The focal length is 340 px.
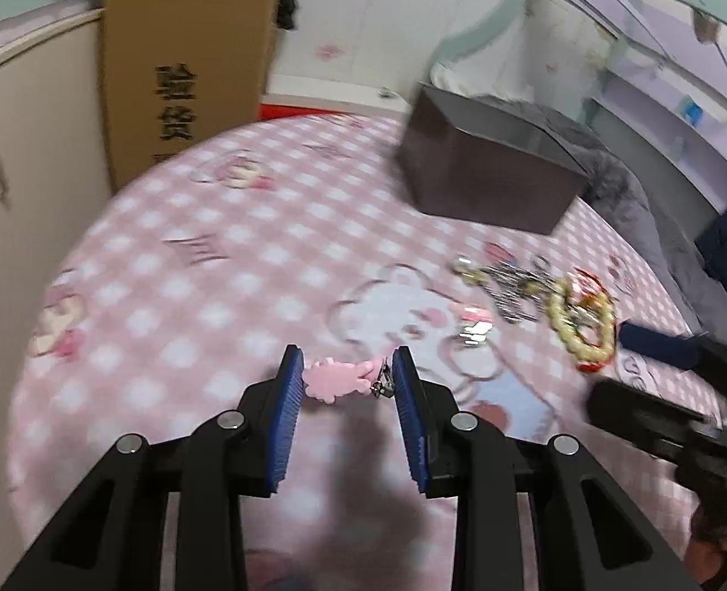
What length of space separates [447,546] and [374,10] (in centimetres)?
167.5

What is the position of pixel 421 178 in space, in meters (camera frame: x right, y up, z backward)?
(0.042, 0.082, -0.232)

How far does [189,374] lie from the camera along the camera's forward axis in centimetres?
12.4

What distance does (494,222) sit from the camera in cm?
25.6

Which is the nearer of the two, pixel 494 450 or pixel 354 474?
pixel 494 450

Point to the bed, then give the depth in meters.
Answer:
[212, 284], 0.155 meters

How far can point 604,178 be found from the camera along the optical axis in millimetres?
926

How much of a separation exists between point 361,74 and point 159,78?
1.032m

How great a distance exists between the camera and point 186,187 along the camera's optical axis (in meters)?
0.192

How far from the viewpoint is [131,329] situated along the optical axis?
0.414ft

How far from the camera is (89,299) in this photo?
0.414ft

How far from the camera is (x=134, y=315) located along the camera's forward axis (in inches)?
5.16

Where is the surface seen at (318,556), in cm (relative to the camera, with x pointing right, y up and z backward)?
(-1.4, -9.2, -9.4)

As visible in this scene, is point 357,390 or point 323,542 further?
point 357,390

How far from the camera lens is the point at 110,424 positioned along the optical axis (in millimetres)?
99

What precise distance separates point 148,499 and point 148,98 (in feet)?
3.130

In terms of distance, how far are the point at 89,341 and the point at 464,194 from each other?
0.242m

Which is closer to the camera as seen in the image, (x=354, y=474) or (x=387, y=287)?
(x=354, y=474)
